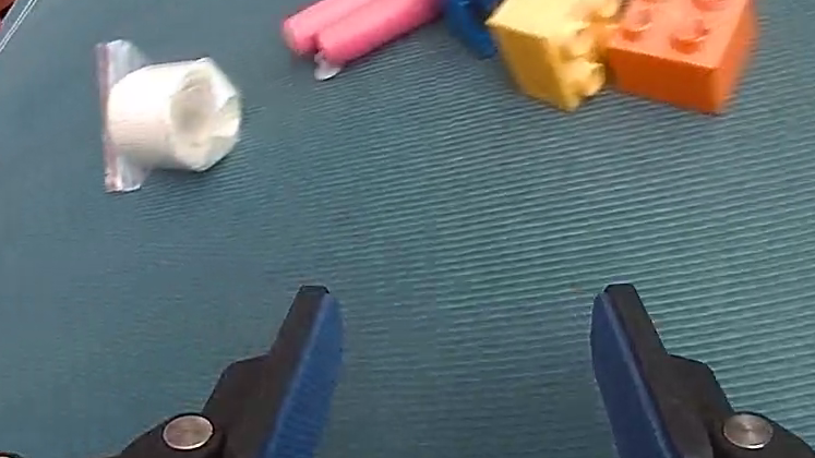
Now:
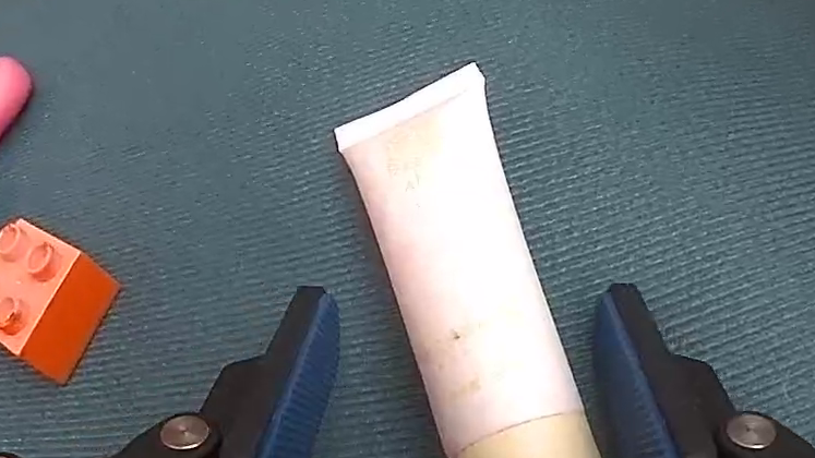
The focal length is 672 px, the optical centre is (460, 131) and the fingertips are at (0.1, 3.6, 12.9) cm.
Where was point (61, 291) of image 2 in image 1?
[739, 21]
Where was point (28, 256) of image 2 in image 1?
out of view
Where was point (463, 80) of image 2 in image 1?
out of view
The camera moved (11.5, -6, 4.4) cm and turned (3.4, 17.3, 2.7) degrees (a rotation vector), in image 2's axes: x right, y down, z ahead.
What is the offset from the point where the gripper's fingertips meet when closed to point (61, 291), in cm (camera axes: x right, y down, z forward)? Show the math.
In image 1: (739, 21)
Lens distortion: too large to triangulate
Depth by eye ≈ 13.6 cm
Right of the camera ≈ -9.5 cm
Down from the camera ≈ 3.8 cm
From the fingertips = (right, down, depth) - fingertips = (-9.5, 3.8, 13.6) - (0.1, 3.6, 12.9) = (-9.6, 0.2, 0.7) cm
Between the fingers? no
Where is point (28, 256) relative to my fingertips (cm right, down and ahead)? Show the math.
In image 1: out of view, so can't triangulate
Depth by eye ≈ 13.9 cm
Right of the camera ≈ -10.7 cm
Down from the camera ≈ 3.1 cm
From the fingertips = (right, down, depth) - fingertips = (-10.7, 3.1, 13.9) - (0.1, 3.6, 12.9) = (-10.8, -0.5, 1.0) cm
Between the fingers? no
